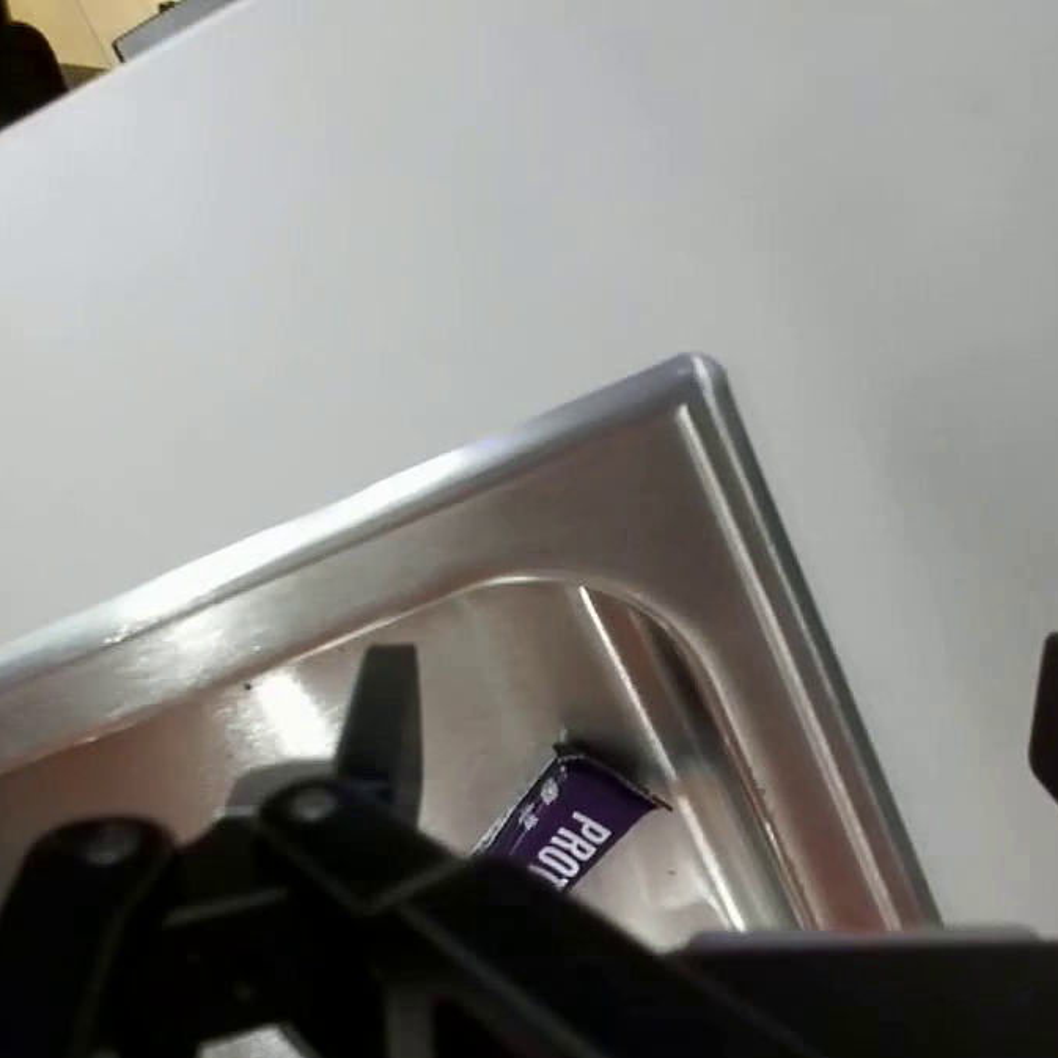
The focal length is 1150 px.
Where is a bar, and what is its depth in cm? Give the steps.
Location: (582, 816)
Edges: (527, 792), (604, 856)
Apparent size = sqrt((604 - 527)^2 + (856 - 792)^2) = 100 px
Real size ≈ 2.8 cm
Depth = focal length * real size / apparent size = 1150 * 2.8 / 100 = 32.2 cm
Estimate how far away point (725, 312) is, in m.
0.264
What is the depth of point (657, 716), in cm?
30.7
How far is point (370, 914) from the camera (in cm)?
9.7
